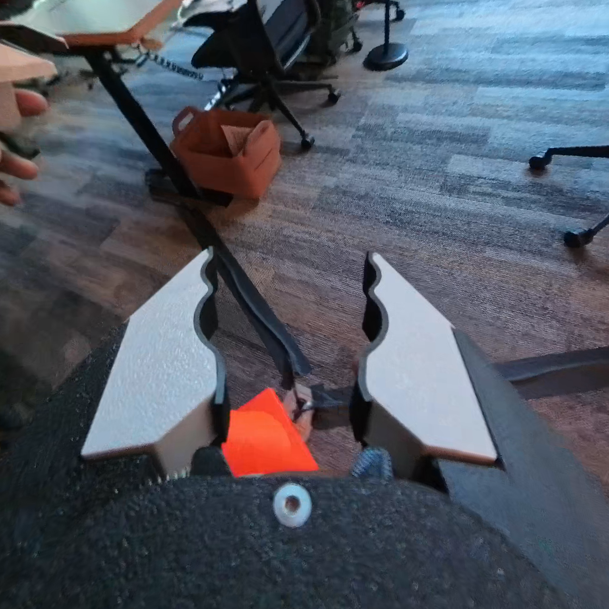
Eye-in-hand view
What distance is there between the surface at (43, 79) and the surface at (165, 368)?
It comes to 407.6 cm.

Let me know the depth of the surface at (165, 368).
7.7 cm.

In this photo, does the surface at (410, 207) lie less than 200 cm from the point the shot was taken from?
Yes

